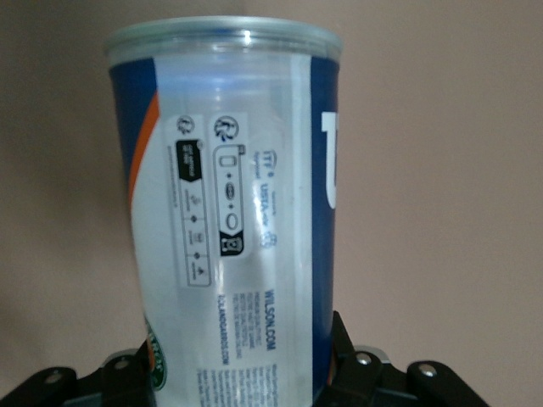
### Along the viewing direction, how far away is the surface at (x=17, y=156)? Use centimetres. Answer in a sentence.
Measured from the camera, the surface at (x=17, y=156) is 16.4 centimetres away.

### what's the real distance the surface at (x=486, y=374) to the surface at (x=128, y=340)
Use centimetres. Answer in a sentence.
The segment joining the surface at (x=486, y=374) and the surface at (x=128, y=340) has a length of 28.2 centimetres.

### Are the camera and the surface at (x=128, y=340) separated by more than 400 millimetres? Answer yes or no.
No

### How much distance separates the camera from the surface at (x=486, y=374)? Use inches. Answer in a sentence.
The surface at (x=486, y=374) sits 10.7 inches from the camera.

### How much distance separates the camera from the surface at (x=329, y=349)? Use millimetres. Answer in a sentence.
From the viewpoint of this photo, the surface at (x=329, y=349) is 118 millimetres away.

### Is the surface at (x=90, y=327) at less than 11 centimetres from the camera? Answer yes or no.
No

